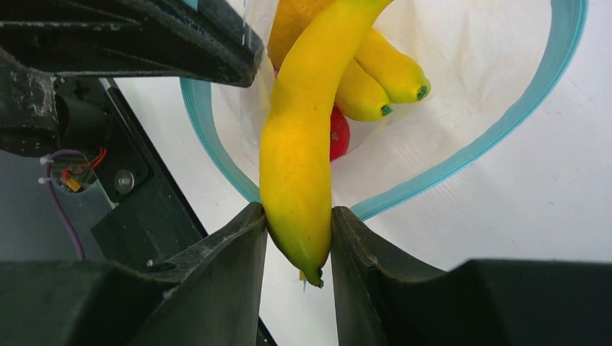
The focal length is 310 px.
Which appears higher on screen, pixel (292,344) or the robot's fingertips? the robot's fingertips
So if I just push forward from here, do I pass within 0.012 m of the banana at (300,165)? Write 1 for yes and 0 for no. 0
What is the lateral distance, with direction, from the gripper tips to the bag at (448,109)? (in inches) 5.6 right
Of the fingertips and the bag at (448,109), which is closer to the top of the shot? the bag at (448,109)
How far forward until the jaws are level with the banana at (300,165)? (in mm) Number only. 6
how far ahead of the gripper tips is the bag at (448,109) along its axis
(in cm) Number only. 15.9
